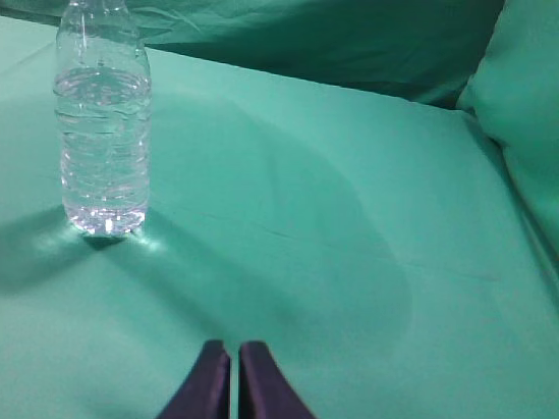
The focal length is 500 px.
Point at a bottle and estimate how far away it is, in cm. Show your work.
Pixel: (103, 82)
Edge pixels: (57, 118), (149, 118)
Apparent size = 149 - 57 = 92 px
Actual size ≈ 5.6 cm
Distance = focal length * actual size / apparent size = 500 * 5.6 / 92 = 30.4 cm
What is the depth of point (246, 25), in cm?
67.0
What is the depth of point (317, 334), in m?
0.309
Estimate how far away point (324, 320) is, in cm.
32.0
